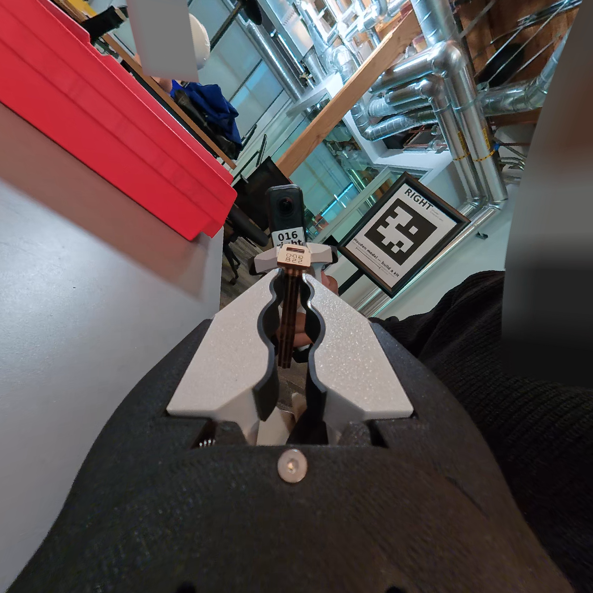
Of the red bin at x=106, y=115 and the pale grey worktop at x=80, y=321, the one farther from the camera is the red bin.
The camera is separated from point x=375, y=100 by 329.1 cm.
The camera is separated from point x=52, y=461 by 10.0 cm.
